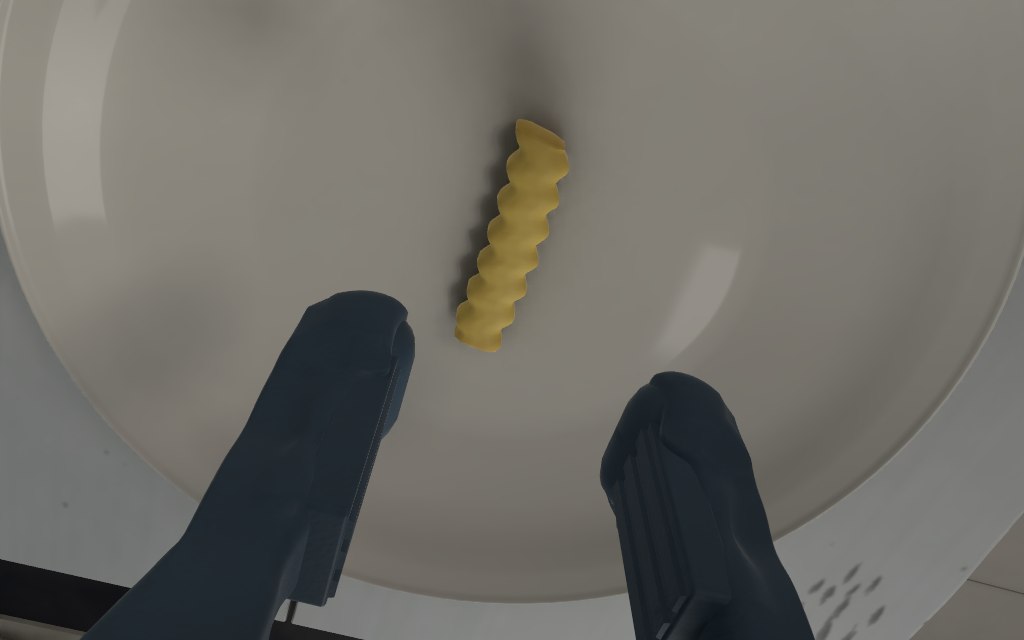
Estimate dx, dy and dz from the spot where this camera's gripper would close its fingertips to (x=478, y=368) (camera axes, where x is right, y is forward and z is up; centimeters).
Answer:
(-0.8, 6.6, 0.0)

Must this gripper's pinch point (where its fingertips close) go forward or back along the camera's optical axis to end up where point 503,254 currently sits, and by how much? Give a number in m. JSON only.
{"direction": "forward", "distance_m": 0.042}

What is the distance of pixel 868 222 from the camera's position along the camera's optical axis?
163mm

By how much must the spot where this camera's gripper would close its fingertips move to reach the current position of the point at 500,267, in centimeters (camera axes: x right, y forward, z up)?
(-0.2, 4.3, 2.3)

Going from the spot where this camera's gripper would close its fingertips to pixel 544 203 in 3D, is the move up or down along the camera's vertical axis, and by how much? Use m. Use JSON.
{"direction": "up", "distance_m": 0.035}

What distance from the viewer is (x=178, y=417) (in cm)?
18.6

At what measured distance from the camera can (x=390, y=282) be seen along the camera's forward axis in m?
0.177

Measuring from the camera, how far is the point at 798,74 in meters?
0.150

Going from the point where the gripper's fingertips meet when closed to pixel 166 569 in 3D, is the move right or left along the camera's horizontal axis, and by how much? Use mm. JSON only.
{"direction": "left", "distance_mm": 31}

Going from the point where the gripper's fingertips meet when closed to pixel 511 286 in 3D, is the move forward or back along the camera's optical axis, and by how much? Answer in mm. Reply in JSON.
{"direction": "forward", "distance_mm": 45}

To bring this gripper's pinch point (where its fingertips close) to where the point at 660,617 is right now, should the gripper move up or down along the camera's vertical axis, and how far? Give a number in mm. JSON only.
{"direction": "down", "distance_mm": 23}

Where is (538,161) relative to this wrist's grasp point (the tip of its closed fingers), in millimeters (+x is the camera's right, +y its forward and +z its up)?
(5, 31, 42)

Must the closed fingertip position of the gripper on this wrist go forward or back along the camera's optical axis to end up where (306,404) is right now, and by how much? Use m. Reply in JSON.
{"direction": "back", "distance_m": 0.027}

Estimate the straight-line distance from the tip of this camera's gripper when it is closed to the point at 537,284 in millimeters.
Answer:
58

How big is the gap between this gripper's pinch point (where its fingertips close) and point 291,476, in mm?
45

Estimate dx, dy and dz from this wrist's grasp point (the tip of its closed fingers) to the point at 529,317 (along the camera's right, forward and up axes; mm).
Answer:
(4, 58, 12)

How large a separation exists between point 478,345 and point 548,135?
0.159 feet

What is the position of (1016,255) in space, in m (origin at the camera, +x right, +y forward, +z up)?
(0.097, 0.155, 0.012)
